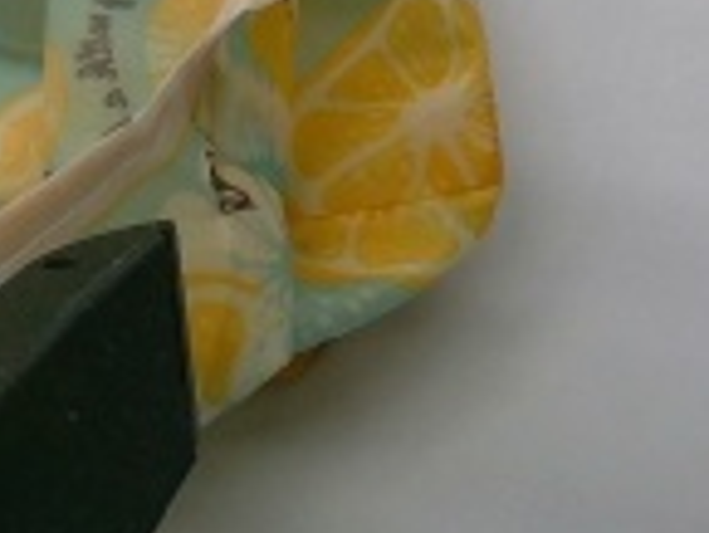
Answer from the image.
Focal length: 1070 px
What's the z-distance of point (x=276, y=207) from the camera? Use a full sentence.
Point (x=276, y=207) sits 0.147 metres from the camera.
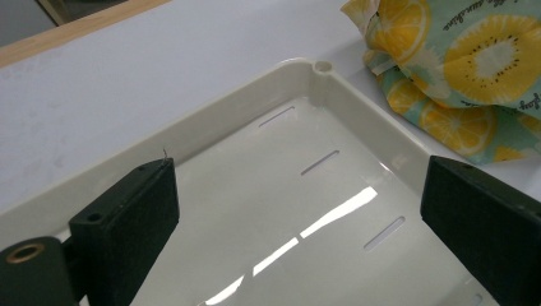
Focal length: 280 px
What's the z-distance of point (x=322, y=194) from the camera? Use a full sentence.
Point (x=322, y=194) sits 0.190 metres from the camera.
